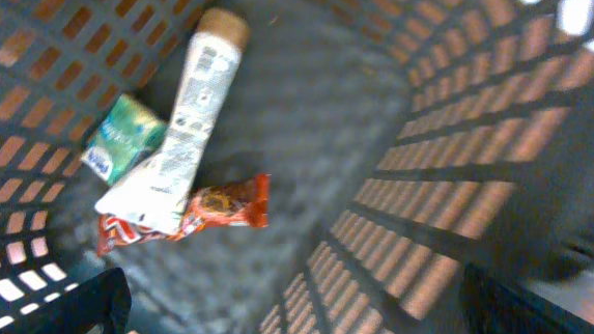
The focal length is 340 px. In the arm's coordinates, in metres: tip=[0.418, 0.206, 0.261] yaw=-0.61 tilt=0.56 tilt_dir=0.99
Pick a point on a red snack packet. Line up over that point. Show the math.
Red snack packet: pixel (224, 205)
Where the gripper would land: (299, 226)
Offset right in the picture ≈ -0.068 m
Offset up in the picture ≈ 0.020 m
Picture right, in the arm's axes = (cos(yaw), sin(yaw)) = (cos(-0.61), sin(-0.61)) = (0.820, -0.573)
Picture up, in the arm's axes = (-sin(yaw), cos(yaw)) = (0.573, 0.820)
Move = offset right × picture right + offset up × picture up = -0.068 × (0.820, -0.573) + 0.020 × (0.573, 0.820) = (-0.044, 0.055) m
New position = tip + move = (0.418, 0.206) + (-0.044, 0.055) = (0.374, 0.261) m
Length of the move = √((-0.044)² + 0.055²) = 0.070 m
Lined up before moving (within 0.02 m)? 0.070 ≥ 0.02, so no
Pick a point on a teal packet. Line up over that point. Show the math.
Teal packet: pixel (129, 135)
Where the gripper would land: (299, 226)
Offset right in the picture ≈ -0.152 m
Offset up in the picture ≈ 0.081 m
Picture right, in the arm's axes = (cos(yaw), sin(yaw)) = (cos(-0.61), sin(-0.61)) = (0.820, -0.573)
Picture up, in the arm's axes = (-sin(yaw), cos(yaw)) = (0.573, 0.820)
Move = offset right × picture right + offset up × picture up = -0.152 × (0.820, -0.573) + 0.081 × (0.573, 0.820) = (-0.078, 0.154) m
New position = tip + move = (0.418, 0.206) + (-0.078, 0.154) = (0.340, 0.360) m
Length of the move = √((-0.078)² + 0.154²) = 0.173 m
Lined up before moving (within 0.02 m)? 0.173 ≥ 0.02, so no
